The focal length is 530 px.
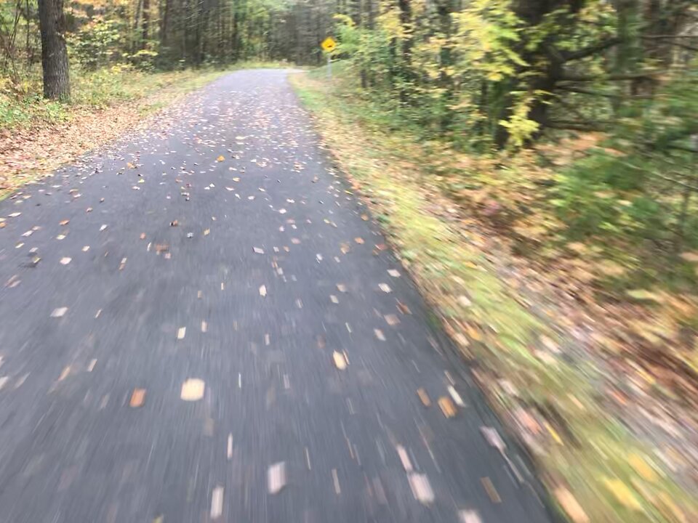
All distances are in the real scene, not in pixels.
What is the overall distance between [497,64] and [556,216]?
10.4 ft

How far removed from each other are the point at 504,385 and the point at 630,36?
17.8 ft

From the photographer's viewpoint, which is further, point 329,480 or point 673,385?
point 673,385

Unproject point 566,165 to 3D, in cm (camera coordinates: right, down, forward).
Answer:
(304, -133, 726)

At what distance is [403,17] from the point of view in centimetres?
1495

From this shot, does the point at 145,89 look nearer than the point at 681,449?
No

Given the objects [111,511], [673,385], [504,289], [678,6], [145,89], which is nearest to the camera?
[111,511]

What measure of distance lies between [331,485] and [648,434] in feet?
6.12

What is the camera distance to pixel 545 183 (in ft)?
26.2

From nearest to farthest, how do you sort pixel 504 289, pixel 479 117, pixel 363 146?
pixel 504 289 → pixel 479 117 → pixel 363 146

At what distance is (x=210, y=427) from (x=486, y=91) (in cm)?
930

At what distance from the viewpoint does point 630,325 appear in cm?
469

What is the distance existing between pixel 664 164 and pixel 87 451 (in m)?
6.03

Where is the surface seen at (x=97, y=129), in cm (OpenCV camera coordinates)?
(-616, -325, 1334)

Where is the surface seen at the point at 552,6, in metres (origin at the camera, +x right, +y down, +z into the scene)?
(3.30, -4.13, 8.43)

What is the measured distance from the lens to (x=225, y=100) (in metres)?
20.7

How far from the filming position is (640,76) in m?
6.33

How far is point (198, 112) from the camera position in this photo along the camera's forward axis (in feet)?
56.2

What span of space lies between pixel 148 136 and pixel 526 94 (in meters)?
8.70

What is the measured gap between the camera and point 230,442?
289 cm

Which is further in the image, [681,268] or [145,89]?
[145,89]

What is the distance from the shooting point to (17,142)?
432 inches

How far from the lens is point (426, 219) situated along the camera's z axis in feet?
23.5
